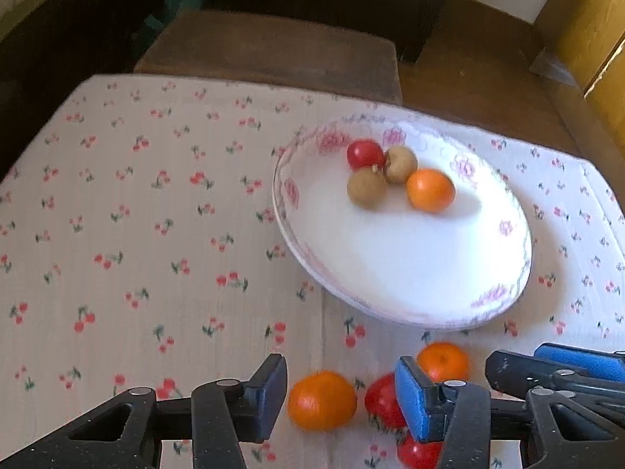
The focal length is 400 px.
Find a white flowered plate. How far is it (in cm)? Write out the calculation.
Position in the image: (415, 280)
Opposite edges: (281, 156), (525, 287)
Size in pixels = sqrt((525 - 281)**2 + (287 - 156)**2) = 277 px
Real size ~ 18.4 cm
Distance from the camera = focal length * real size / size in pixels = 400 * 18.4 / 277 = 26.6 cm
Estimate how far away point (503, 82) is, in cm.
102.2
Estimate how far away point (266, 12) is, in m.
0.78
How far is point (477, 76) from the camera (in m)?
0.99
